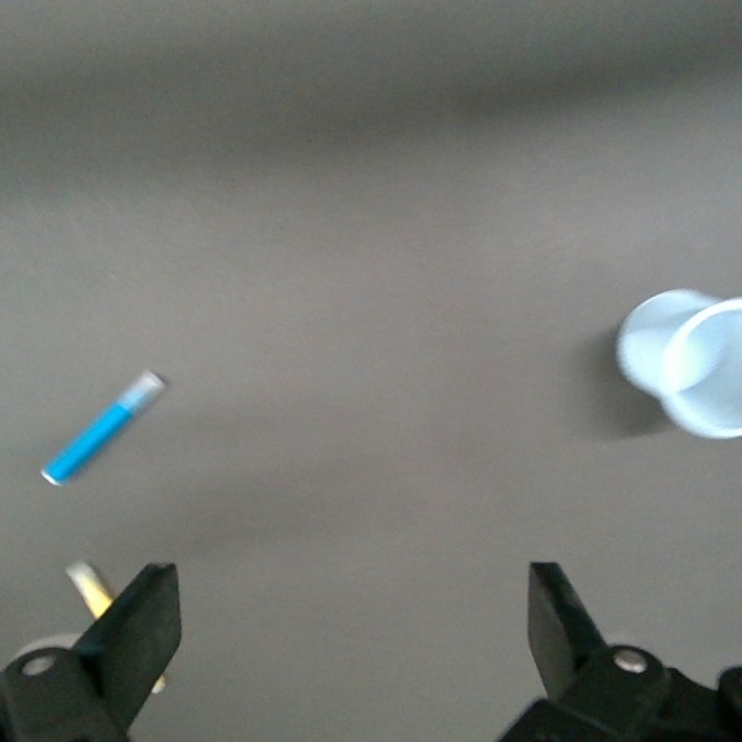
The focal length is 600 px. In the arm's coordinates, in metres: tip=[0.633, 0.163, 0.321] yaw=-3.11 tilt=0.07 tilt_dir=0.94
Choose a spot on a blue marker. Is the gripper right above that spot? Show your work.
Blue marker: pixel (141, 393)
Going straight down, the gripper lands at: (380, 378)
Offset right in the picture: about -0.199 m
Offset up in the picture: about -0.011 m
Picture right, in the arm's axes = (cos(yaw), sin(yaw)) = (cos(-3.11), sin(-3.11)) = (-1.000, -0.032)
Picture up, in the arm's axes = (-sin(yaw), cos(yaw)) = (0.032, -1.000)
Move = offset right * picture right + offset up * picture up = -0.199 * (-1.000, -0.032) + (-0.011) * (0.032, -1.000) = (0.199, 0.017) m
Target = tip + move = (0.633, 0.163) + (0.199, 0.017) = (0.832, 0.180) m
Distance to move = sqrt(0.199^2 + 0.017^2) = 0.200 m
Lined up (within 0.02 m)? 0.200 >= 0.02, so no
